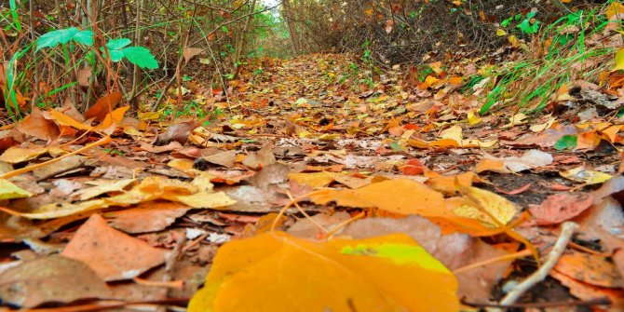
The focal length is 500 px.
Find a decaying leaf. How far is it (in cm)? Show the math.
Location: (112, 250)
Edges: (72, 239), (163, 262)
Apparent span = √((163 − 72)² + (262 − 239)²) = 94 px
Real span ≈ 3.3 cm
Distance from the camera = focal length × real span ÷ apparent span = 500 × 3.3 ÷ 94 = 17.6 cm
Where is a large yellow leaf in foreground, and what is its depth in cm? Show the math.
Location: (388, 197)
Edges: (310, 196), (443, 199)
Apparent span = √((443 − 310)² + (199 − 196)²) = 133 px
Real span ≈ 5.6 cm
Distance from the camera = focal length × real span ÷ apparent span = 500 × 5.6 ÷ 133 = 21.1 cm
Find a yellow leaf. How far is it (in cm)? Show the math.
Location: (143, 195)
Edges: (15, 213), (235, 200)
Apparent span = √((235 − 15)² + (213 − 200)²) = 220 px
Real span ≈ 10.2 cm
Distance from the camera = focal length × real span ÷ apparent span = 500 × 10.2 ÷ 220 = 23.2 cm
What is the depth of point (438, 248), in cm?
17.6
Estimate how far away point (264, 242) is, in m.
0.164
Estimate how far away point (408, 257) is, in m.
0.156
